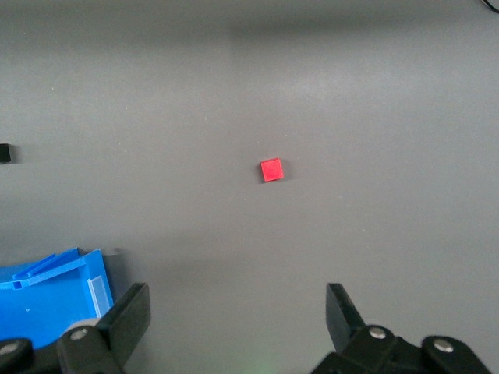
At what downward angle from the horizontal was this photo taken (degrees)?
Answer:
Roughly 81 deg
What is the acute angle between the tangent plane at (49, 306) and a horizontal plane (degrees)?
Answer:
Roughly 1 deg
